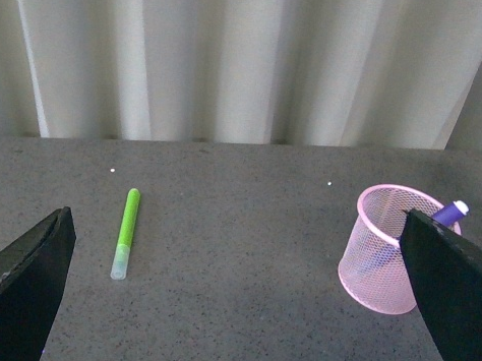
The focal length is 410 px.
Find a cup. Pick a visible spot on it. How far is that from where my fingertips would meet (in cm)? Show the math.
Where the fingertips would meet: at (232, 225), depth ≈ 10.2 cm
Cup: at (389, 248), depth ≈ 35.6 cm
Forward = object depth - fingertip depth = 35.6 - 10.2 = 25.4 cm
Right of the fingertips ≈ 16.2 cm
Down from the fingertips ≈ 7.4 cm
Total distance = √(forward² + right² + down²) = √(25.4² + 16.2² + 7.4²) = 31.0 cm
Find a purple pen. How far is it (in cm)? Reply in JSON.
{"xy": [450, 214], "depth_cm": 36.4}
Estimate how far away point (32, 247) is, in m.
0.081
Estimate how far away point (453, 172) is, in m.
0.612
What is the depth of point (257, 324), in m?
0.381
